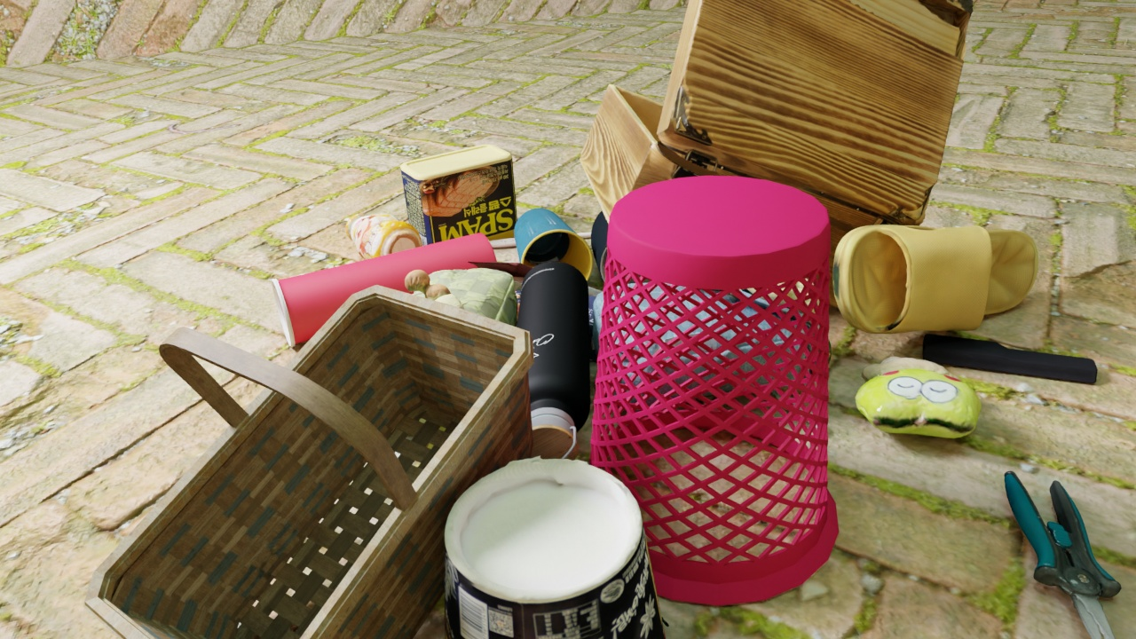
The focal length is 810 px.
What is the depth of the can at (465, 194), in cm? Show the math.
Edges: (403, 192), (515, 192)
Real size across the view: about 13.7 cm
Size in the image = 515 - 403 = 112 px
Distance = focal length * real size / size in the image = 810 * 13.7 / 112 = 99.1 cm
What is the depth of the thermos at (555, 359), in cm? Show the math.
Edges: (549, 260), (569, 456)
Real size across the view: about 15.5 cm
Size in the image = sqrt((569 - 549)^2 + (456 - 260)^2) = 197 px
Distance = focal length * real size / size in the image = 810 * 15.5 / 197 = 63.7 cm
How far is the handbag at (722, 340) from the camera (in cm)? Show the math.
Edges: (609, 334), (827, 340)
Real size across the view: about 18.3 cm
Size in the image = sqrt((827 - 609)^2 + (340 - 334)^2) = 218 px
Distance = focal length * real size / size in the image = 810 * 18.3 / 218 = 68.0 cm
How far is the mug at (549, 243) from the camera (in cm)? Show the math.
Edges: (513, 234), (592, 253)
Real size across the view: about 9.1 cm
Size in the image = sqrt((592 - 513)^2 + (253 - 234)^2) = 81 px
Distance = focal length * real size / size in the image = 810 * 9.1 / 81 = 91.0 cm
